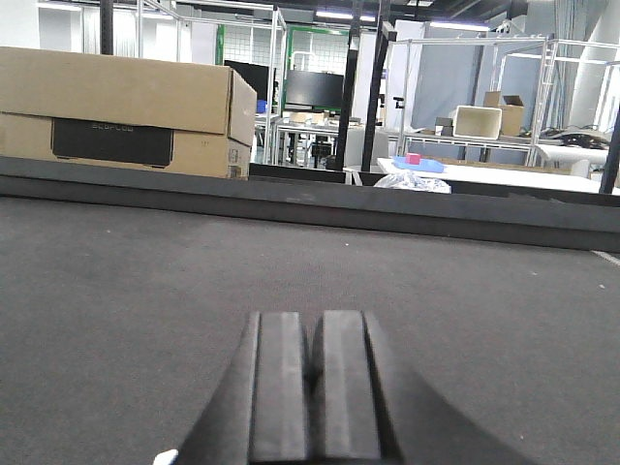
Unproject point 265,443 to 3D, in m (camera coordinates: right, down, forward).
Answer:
(-0.007, 0.035, 0.075)

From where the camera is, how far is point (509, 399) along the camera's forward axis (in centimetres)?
42.4

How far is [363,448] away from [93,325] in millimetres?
478

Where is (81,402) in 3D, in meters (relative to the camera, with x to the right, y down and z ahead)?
(-0.175, 0.143, 0.371)

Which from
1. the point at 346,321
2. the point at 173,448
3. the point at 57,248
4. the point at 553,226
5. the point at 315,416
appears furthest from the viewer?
the point at 553,226

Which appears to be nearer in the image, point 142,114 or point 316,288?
point 316,288

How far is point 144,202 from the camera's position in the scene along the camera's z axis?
0.953 metres

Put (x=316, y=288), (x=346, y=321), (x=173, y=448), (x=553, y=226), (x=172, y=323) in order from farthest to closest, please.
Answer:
1. (x=553, y=226)
2. (x=316, y=288)
3. (x=172, y=323)
4. (x=173, y=448)
5. (x=346, y=321)

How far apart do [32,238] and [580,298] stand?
80.1cm

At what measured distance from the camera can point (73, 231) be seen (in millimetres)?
781

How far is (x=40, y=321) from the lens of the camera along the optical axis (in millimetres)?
487

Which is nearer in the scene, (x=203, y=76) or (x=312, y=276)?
(x=312, y=276)

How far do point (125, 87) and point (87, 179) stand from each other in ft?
0.634

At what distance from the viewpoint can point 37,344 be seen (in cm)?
44.5

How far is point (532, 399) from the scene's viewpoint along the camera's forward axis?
0.428 metres

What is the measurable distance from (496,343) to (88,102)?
2.738ft

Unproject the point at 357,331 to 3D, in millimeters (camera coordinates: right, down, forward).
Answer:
(10, 25, 103)

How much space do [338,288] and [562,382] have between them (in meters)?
0.277

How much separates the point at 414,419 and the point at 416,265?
0.690 meters

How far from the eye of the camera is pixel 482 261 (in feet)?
2.647

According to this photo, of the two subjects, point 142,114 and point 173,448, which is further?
point 142,114

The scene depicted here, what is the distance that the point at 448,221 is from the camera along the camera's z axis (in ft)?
3.028

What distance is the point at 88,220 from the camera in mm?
848
